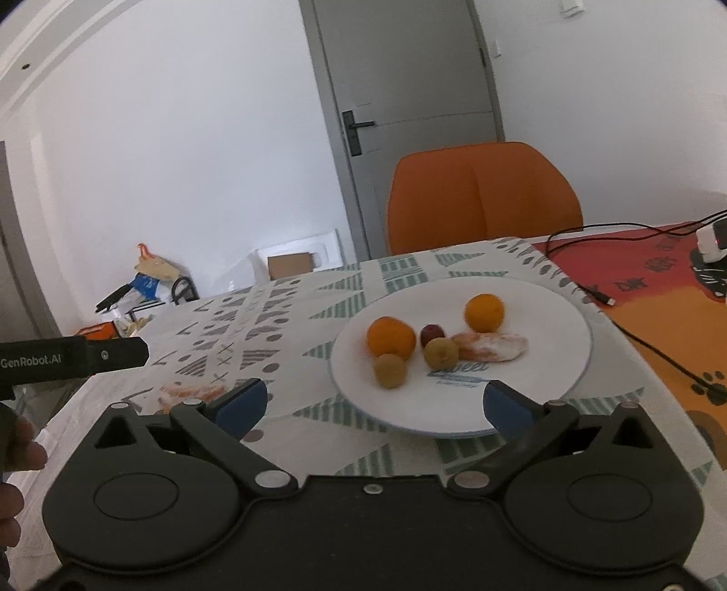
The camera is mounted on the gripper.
Prompt: I'd like to know the distance between pixel [330, 315] and pixel [310, 358]. Give it in inches. Roughly is fine.
Response: 3 inches

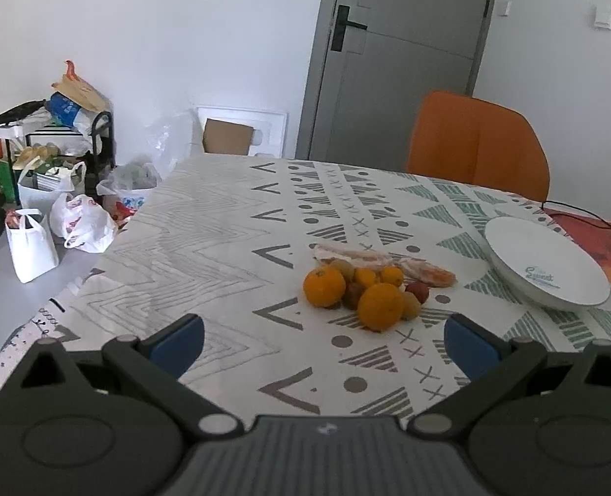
Prompt: I'd like to know the distance between pixel [168, 259] and pixel [484, 189]. Give it in inches. Roughly is fine.
Response: 24 inches

